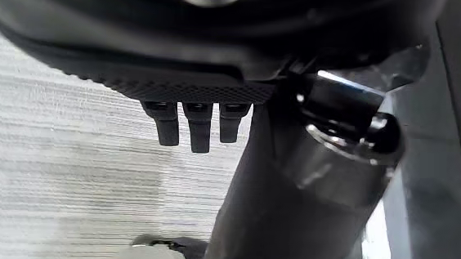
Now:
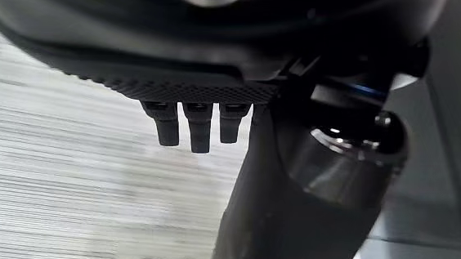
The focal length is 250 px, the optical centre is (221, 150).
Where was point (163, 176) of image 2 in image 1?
hidden
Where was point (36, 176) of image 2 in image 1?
hidden
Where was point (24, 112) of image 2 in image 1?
hidden
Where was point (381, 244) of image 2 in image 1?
hidden
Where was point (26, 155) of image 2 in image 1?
hidden
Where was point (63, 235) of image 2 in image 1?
[116, 129]
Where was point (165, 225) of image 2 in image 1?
hidden
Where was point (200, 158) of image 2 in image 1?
hidden
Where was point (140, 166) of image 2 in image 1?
hidden
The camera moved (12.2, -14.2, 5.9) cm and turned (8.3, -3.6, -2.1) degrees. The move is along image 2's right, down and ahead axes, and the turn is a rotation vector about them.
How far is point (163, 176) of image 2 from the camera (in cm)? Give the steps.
Match in image 1: hidden, so can't triangulate
Estimated depth: about 58.6 cm
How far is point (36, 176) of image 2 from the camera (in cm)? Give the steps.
Match in image 1: hidden, so can't triangulate
Estimated depth: about 53.4 cm
